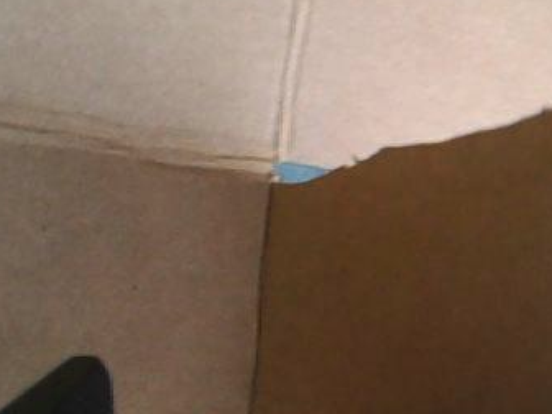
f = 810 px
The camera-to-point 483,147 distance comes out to 109 mm.
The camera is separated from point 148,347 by 170 mm.
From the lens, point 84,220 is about 164 mm away.
